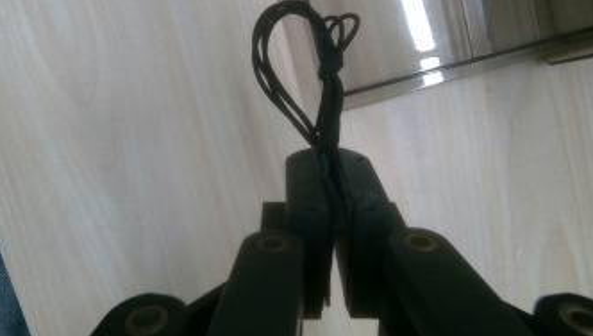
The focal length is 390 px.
Which is nearer in depth, the point at (543, 268) or the point at (427, 0)?
A: the point at (543, 268)
B: the point at (427, 0)
B
Find the depth of the point at (206, 109).
A: 13.4 inches
B: 6.7 inches
B
Quick one: depth of the point at (420, 126)?
A: 4.1 inches
B: 11.4 inches
C: 6.9 inches
D: 19.0 inches
C
What is the distance between the camera and the point at (16, 95)?
A: 6.6 inches
B: 1.9 inches
C: 1.0 inches
D: 3.5 inches
A
